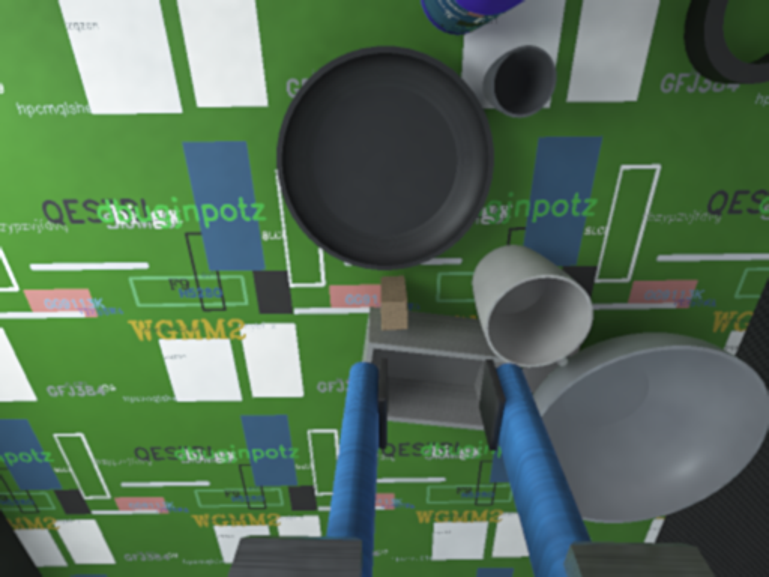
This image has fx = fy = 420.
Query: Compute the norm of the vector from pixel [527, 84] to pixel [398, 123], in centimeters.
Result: 11.3
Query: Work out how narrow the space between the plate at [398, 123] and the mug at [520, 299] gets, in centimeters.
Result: 3.9
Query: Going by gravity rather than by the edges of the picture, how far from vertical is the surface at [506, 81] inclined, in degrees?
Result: 90
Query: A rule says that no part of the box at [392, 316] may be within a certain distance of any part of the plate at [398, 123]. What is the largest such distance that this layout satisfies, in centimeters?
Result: 1.8
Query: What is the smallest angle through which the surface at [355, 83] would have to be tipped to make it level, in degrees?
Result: 27
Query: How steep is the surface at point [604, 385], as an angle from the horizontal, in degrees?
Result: 0
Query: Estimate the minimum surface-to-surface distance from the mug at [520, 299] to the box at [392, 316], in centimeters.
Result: 6.6
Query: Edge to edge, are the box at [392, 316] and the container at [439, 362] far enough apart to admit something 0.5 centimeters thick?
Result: Yep
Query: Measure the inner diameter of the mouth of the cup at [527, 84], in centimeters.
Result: 4.4
